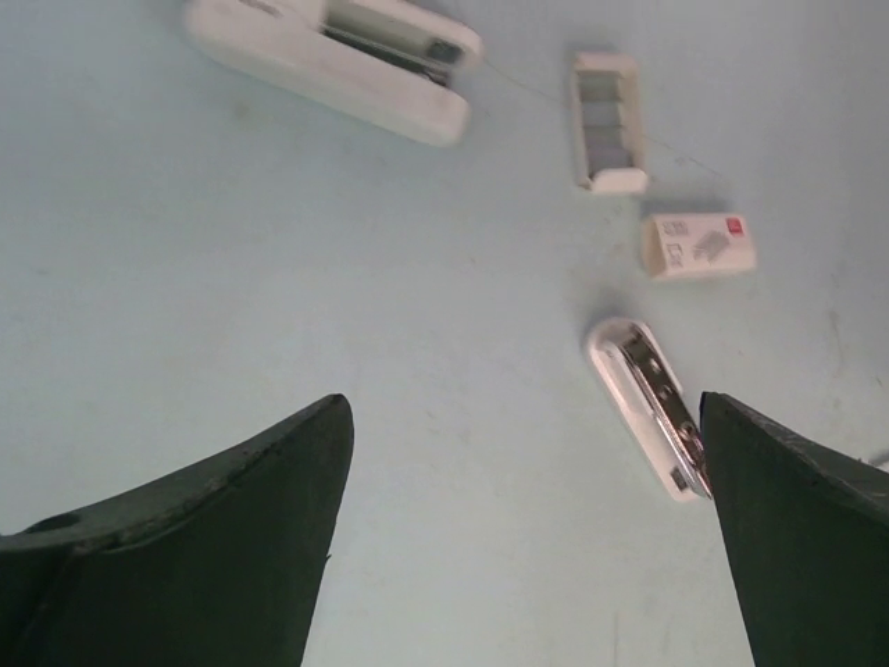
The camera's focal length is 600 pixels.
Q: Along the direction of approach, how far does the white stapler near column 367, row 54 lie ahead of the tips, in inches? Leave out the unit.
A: 5.7
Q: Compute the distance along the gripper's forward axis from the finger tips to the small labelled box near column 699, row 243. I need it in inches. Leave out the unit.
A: 5.4
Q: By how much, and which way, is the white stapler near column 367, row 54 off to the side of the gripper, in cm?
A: 6.0 left
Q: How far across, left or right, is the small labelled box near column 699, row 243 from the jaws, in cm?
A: 8.4 right
